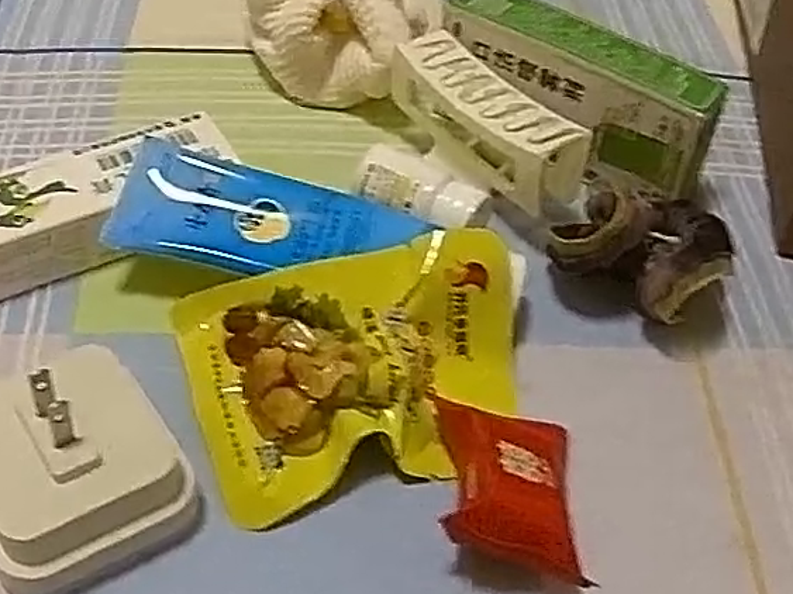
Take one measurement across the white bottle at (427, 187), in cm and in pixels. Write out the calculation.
Actual size ≈ 4.8 cm
Endpoints: (361, 162), (486, 210)
Size in pixels = √((486 - 361)² + (210 - 162)²) = 134 px
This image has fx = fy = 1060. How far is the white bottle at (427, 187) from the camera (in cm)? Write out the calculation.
Distance from the camera = focal length × actual size / size in pixels = 1060 × 4.8 / 134 = 38.0 cm
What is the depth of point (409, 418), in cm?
32.3
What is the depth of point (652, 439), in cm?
33.9
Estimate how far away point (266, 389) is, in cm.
31.7
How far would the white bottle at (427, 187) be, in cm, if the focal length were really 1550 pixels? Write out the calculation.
Distance from the camera = focal length × actual size / size in pixels = 1550 × 4.8 / 134 = 55.5 cm
